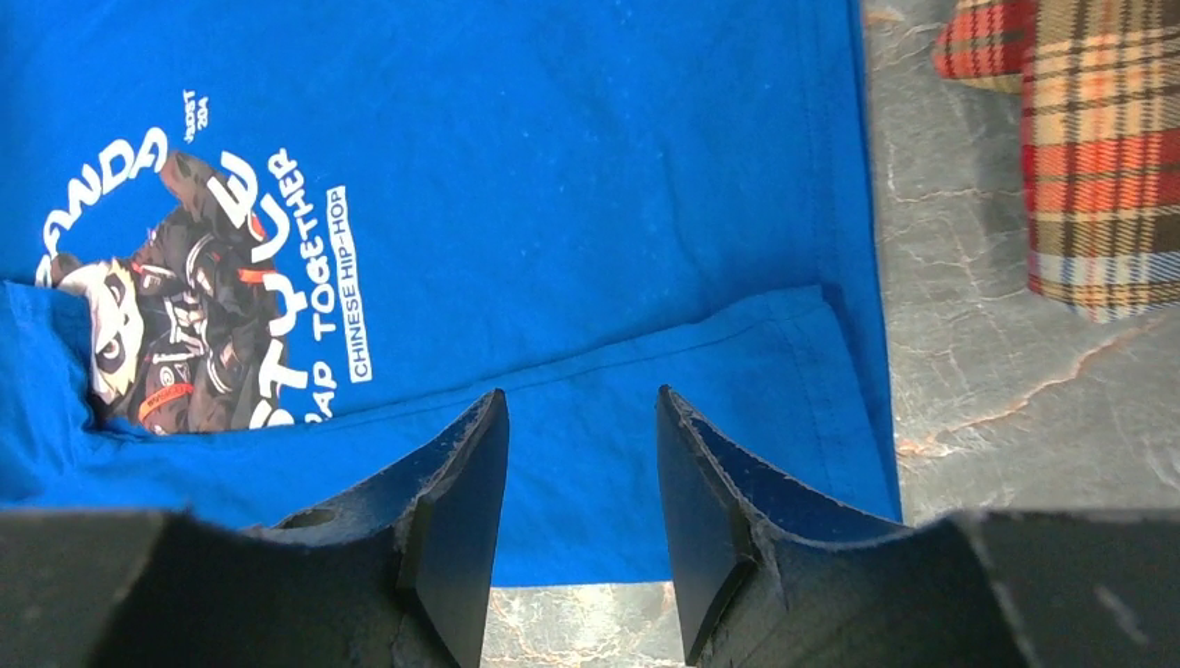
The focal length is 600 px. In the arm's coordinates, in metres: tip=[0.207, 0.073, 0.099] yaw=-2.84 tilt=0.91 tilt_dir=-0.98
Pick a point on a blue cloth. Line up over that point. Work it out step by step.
Blue cloth: pixel (592, 159)
Spot straight below the gripper: (664, 373)
Gap right in the image: about -0.030 m
Gap up in the image: about 0.085 m
Image right, in the arm's axes = (cos(yaw), sin(yaw)) = (cos(-2.84), sin(-2.84)) = (-0.955, -0.297)
Image up, in the arm's axes = (-sin(yaw), cos(yaw)) = (0.297, -0.955)
Move = gap right * image right + gap up * image up = -0.030 * (-0.955, -0.297) + 0.085 * (0.297, -0.955) = (0.054, -0.072) m
Target = tip + move = (0.207, 0.073) + (0.054, -0.072) = (0.261, 0.001) m
Length of the move = sqrt(0.054^2 + (-0.072)^2) = 0.090 m
Already lined up (within 0.02 m)? 0.090 >= 0.02, so no
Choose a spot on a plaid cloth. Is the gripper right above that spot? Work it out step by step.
Plaid cloth: pixel (1099, 124)
Spot straight below the gripper: (664, 373)
Gap right in the image: about 0.116 m
Gap up in the image: about 0.067 m
Image right, in the arm's axes = (cos(yaw), sin(yaw)) = (cos(-2.84), sin(-2.84)) = (-0.955, -0.297)
Image up, in the arm's axes = (-sin(yaw), cos(yaw)) = (0.297, -0.955)
Move = gap right * image right + gap up * image up = 0.116 * (-0.955, -0.297) + 0.067 * (0.297, -0.955) = (-0.091, -0.098) m
Target = tip + move = (0.207, 0.073) + (-0.091, -0.098) = (0.116, -0.025) m
Length of the move = sqrt((-0.091)^2 + (-0.098)^2) = 0.134 m
Lined up (within 0.02 m)? 0.134 >= 0.02, so no
